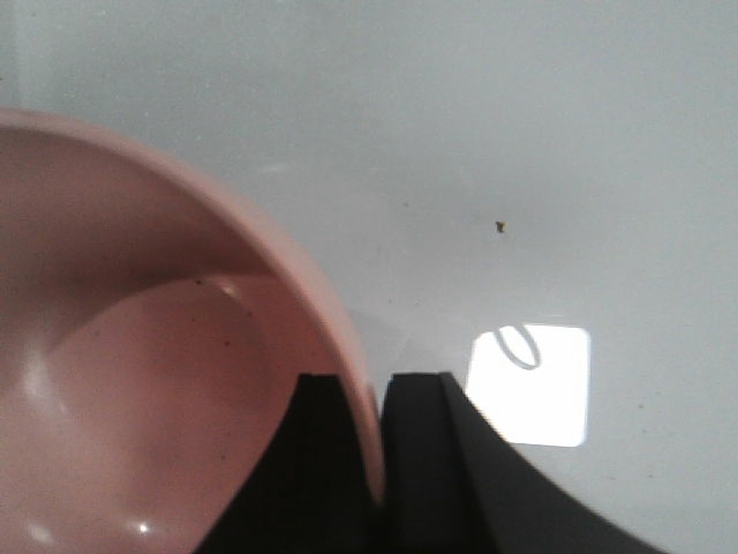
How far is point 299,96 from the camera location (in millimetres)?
189

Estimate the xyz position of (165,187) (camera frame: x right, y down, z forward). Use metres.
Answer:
(-0.047, -0.018, 0.134)

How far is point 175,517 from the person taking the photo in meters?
0.16

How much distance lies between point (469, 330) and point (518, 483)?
0.418 feet

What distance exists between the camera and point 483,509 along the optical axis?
6.9 centimetres

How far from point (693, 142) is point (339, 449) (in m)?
0.17

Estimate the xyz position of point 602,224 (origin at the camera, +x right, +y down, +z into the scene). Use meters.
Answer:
(0.081, -0.013, 0.194)

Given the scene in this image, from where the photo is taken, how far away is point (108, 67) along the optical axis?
198 millimetres

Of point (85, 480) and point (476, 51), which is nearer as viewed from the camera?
point (85, 480)

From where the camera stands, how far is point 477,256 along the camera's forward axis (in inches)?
7.76

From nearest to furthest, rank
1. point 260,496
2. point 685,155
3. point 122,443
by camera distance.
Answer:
point 260,496 < point 122,443 < point 685,155

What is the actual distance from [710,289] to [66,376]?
0.20 m

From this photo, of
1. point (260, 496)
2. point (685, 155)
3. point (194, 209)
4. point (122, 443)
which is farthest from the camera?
point (685, 155)

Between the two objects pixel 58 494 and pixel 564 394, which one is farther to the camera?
pixel 564 394

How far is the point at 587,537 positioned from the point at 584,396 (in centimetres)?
14.6

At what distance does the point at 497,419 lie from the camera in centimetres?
20.5

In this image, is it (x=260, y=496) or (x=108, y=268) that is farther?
(x=108, y=268)

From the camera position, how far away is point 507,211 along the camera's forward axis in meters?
0.20

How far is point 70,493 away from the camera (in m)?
0.15

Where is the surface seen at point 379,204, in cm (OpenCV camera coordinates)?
(0.5, -2.0, 19.4)

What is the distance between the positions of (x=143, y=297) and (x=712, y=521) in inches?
8.10

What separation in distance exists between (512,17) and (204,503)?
177 millimetres

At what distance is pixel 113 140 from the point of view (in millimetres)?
194
